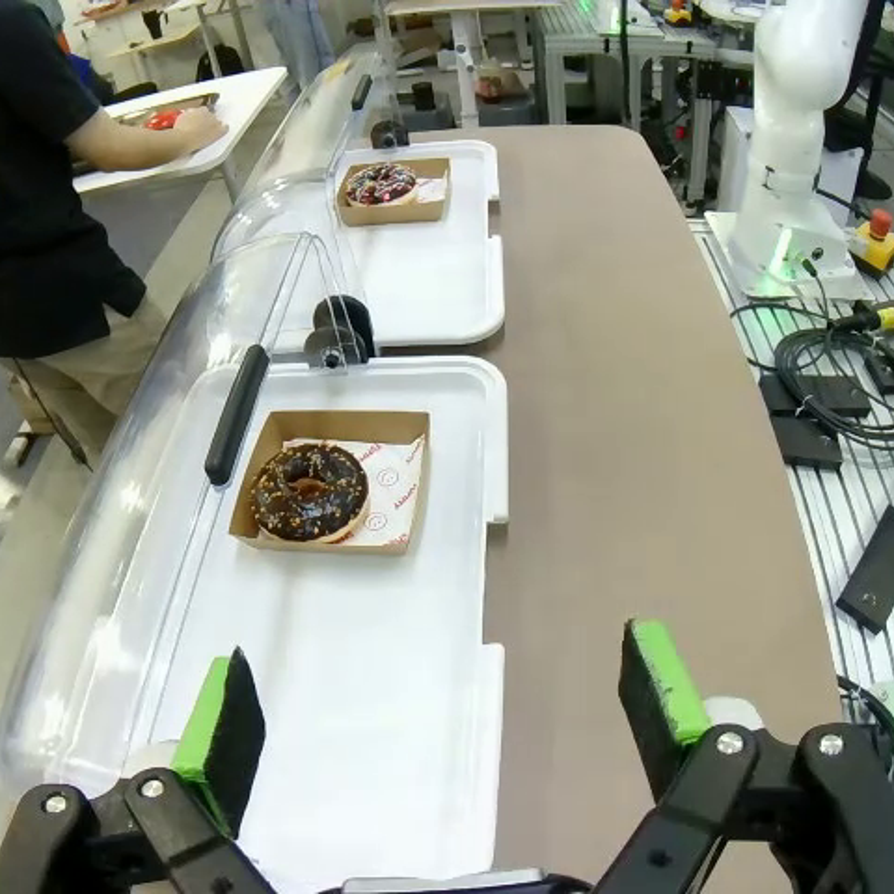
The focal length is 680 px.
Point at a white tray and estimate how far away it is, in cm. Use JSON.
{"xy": [380, 680], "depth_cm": 43.6}
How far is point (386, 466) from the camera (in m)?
0.56
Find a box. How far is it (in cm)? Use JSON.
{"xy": [380, 427], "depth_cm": 57.0}
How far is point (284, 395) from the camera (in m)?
0.62
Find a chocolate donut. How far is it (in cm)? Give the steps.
Location: (310, 488)
Opposite edges: (252, 492), (367, 492)
Apparent size = 367 - 252 = 115 px
Real size ≈ 9.1 cm
Distance from the camera = focal length × real size / apparent size = 680 × 9.1 / 115 = 53.8 cm
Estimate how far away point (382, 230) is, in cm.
80.8
